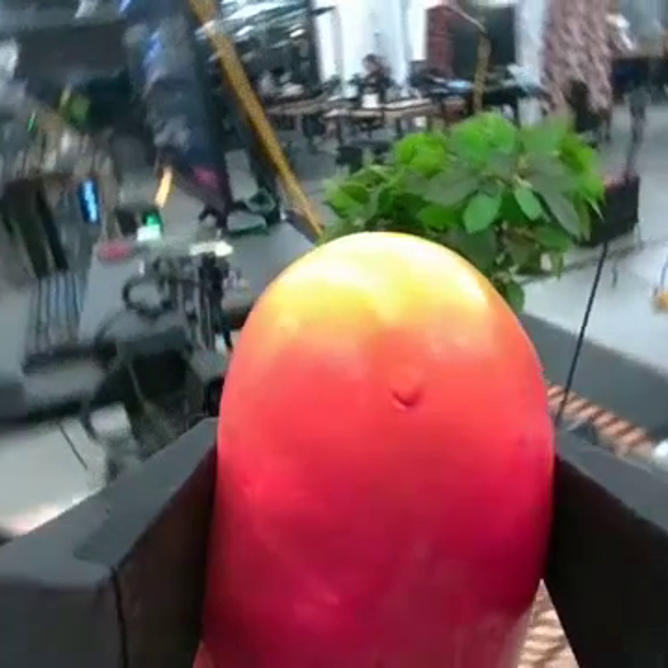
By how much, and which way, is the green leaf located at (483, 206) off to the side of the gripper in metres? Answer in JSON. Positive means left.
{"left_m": -0.113}

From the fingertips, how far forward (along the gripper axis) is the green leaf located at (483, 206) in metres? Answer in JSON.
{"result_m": 0.373}

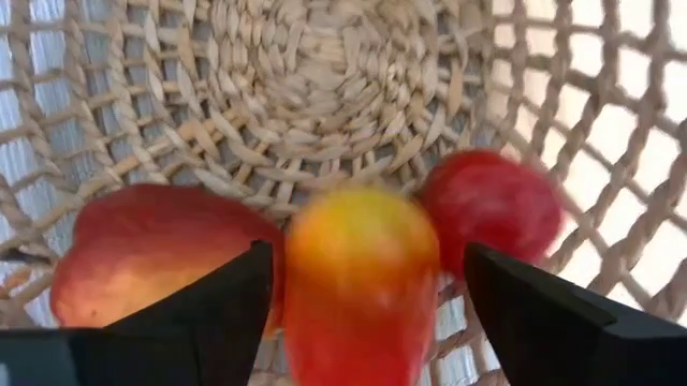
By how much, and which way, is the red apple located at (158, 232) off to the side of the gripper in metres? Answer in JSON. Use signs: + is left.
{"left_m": 0.074}

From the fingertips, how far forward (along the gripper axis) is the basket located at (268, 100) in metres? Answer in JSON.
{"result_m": 0.089}

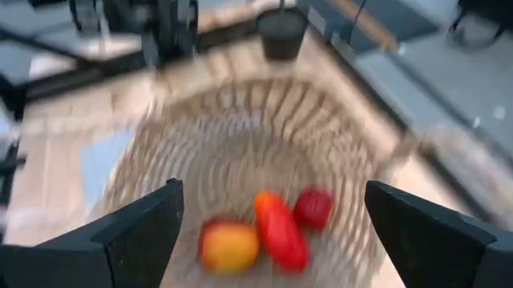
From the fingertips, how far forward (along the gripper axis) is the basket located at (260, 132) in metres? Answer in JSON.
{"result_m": 0.378}

